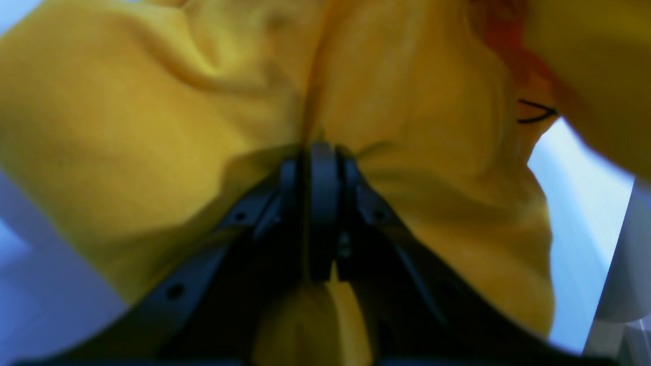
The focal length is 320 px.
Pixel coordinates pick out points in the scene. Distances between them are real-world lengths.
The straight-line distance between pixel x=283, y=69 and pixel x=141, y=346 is 0.097 metres.
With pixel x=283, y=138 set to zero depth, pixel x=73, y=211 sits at -0.029 metres.
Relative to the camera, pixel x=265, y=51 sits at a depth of 0.115 metres.
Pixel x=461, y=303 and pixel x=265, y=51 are 0.101 metres apart.
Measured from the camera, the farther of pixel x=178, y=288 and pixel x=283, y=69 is pixel x=283, y=69.
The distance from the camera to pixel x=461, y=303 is 0.061 metres.
